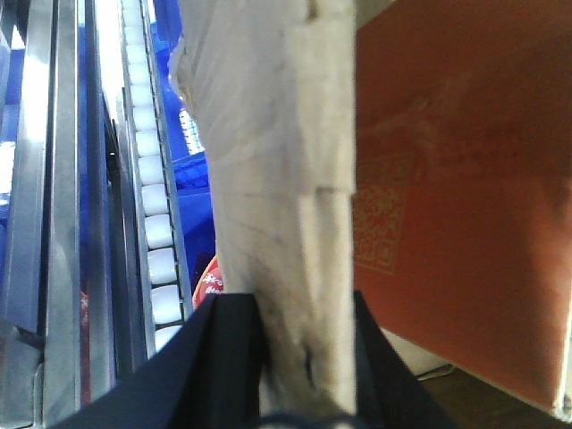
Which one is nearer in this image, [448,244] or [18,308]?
[448,244]

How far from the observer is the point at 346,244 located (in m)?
0.073

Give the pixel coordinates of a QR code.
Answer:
[378, 216]

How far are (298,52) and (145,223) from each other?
0.352m

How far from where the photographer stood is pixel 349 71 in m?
0.068

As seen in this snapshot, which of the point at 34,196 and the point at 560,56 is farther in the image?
the point at 34,196

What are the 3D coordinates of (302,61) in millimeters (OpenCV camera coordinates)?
(4, -20, 68)

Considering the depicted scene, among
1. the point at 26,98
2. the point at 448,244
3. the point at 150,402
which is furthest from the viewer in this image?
the point at 26,98

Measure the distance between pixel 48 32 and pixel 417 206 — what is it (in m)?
0.442

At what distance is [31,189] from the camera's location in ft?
1.206

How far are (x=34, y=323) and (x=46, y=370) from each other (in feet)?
0.110

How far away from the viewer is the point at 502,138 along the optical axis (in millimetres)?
168

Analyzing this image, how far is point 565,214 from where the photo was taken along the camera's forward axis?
0.147 metres

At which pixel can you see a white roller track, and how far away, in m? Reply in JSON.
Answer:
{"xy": [147, 206], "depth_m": 0.406}

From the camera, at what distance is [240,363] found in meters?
0.081

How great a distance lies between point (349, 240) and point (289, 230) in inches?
0.47

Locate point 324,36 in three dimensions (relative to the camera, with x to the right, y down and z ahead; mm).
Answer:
(7, -24, 66)

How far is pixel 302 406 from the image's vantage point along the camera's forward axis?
8.1 cm

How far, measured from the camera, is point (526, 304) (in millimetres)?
152
